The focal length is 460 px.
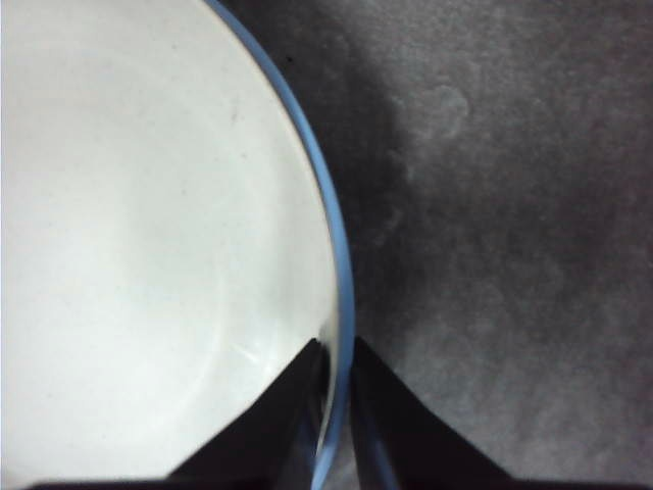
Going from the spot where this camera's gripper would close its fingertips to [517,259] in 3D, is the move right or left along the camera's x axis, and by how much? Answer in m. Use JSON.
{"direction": "right", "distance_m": 0.048}

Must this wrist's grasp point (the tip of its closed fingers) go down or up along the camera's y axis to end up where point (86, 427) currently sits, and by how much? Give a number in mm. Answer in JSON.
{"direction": "down", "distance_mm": 31}

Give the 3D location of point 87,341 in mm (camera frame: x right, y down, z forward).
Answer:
(-81, 32, 151)

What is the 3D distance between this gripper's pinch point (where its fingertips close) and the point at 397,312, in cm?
2.2

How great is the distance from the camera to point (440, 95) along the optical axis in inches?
4.91

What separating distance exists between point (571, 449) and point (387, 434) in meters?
0.077

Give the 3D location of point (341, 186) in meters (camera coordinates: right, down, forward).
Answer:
(0.002, -0.017, 0.134)

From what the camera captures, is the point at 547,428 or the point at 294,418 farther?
the point at 547,428

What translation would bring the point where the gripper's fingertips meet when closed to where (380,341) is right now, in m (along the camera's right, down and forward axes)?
(0.012, -0.001, 0.013)

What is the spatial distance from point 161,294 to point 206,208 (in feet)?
0.104

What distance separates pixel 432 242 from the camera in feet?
0.424

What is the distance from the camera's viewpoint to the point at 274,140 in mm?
120

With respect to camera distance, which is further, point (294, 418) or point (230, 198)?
point (230, 198)

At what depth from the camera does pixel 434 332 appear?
5.18 inches

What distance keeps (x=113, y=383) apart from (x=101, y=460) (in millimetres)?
27

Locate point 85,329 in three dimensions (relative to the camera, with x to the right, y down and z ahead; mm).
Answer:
(-82, 28, 151)

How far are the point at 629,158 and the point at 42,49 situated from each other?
167mm

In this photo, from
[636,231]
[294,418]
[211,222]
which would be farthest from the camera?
[211,222]

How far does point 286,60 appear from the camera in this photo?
135 mm

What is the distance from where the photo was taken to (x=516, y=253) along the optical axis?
0.124 m

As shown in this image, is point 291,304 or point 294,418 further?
point 291,304

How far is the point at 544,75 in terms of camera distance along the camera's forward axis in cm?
11.8

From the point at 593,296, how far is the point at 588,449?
0.137 ft

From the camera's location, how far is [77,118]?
143mm

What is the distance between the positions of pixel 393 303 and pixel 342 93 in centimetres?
6.2

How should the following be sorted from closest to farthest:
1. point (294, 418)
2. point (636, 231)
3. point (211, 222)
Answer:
point (294, 418) → point (636, 231) → point (211, 222)

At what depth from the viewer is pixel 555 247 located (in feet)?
0.397
